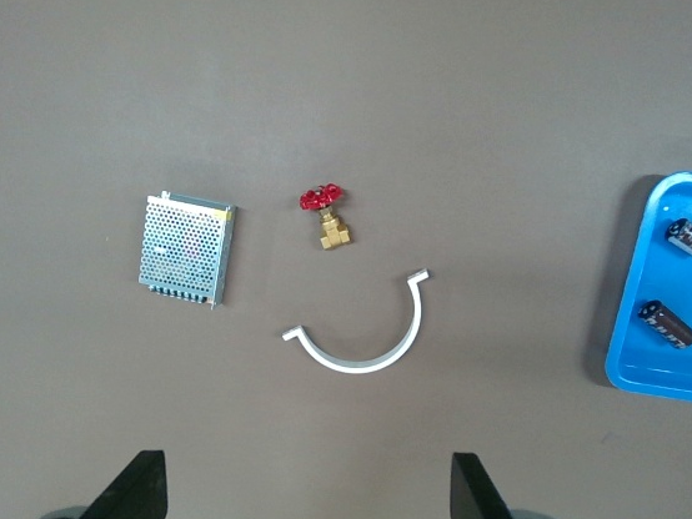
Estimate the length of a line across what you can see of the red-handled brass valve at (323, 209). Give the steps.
True span ≈ 7.3 cm
Edges: (317, 188), (335, 246)
Span in the image = √((335 - 317)² + (246 - 188)²) = 61 px
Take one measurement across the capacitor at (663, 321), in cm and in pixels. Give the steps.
True span ≈ 7.0 cm
Edges: (643, 304), (690, 343)
Span in the image = √((690 - 643)² + (343 - 304)²) = 61 px
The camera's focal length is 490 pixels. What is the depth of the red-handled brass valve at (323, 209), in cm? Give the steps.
Distance from the camera = focal length · true span / span in the image = 490 · 7.3 / 61 = 58.6 cm
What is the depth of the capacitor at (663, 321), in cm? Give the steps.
Distance from the camera = focal length · true span / span in the image = 490 · 7.0 / 61 = 56.2 cm
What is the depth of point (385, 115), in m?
0.576
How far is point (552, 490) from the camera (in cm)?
65.6
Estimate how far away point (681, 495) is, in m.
0.643
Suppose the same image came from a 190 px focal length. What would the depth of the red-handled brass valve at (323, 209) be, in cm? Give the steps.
Distance from the camera = focal length · true span / span in the image = 190 · 7.3 / 61 = 22.7 cm
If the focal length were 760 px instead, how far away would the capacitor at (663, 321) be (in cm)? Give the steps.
Distance from the camera = focal length · true span / span in the image = 760 · 7.0 / 61 = 87.2 cm
